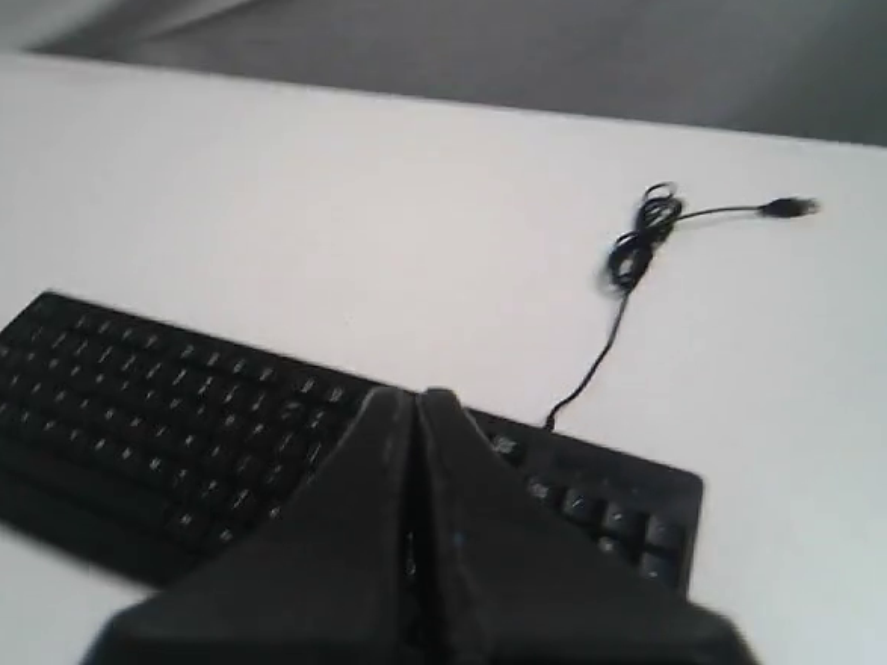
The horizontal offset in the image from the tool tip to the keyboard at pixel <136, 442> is 14.5 cm left.
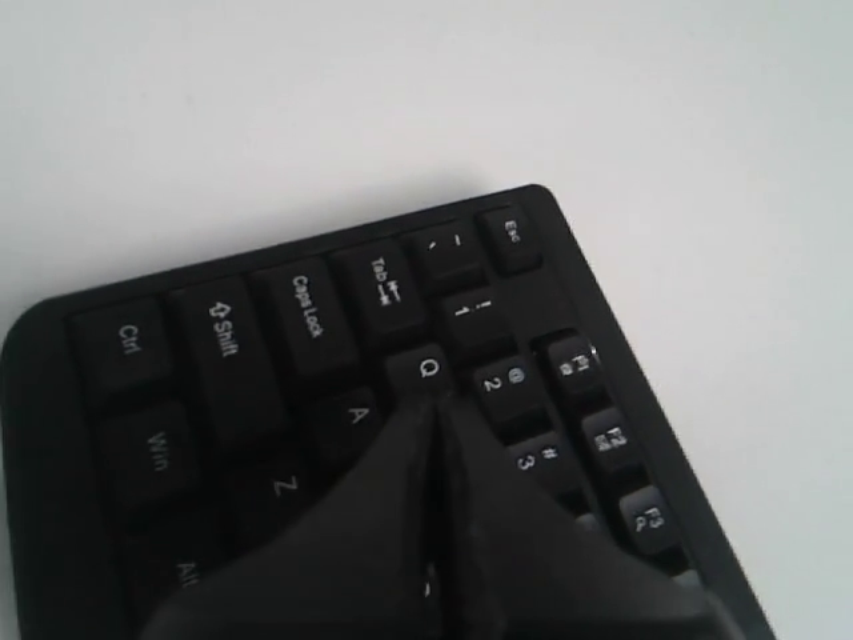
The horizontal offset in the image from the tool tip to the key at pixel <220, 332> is 4.6 cm left.
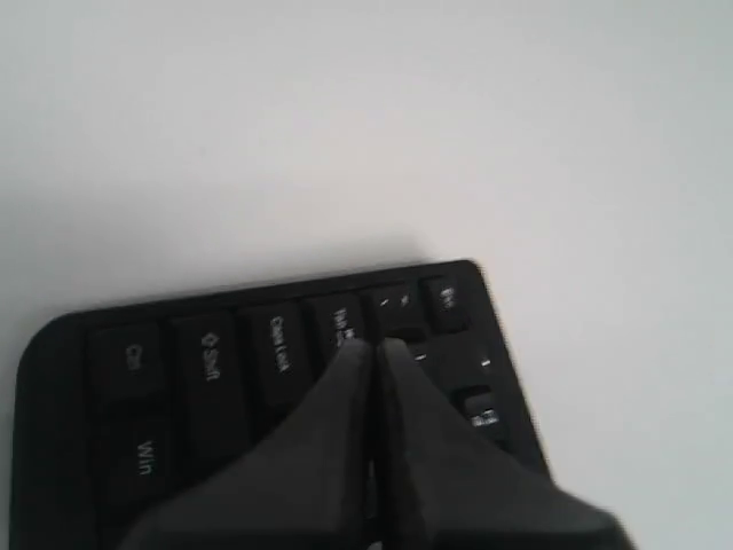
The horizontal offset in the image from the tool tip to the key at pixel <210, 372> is 4.2 cm left.
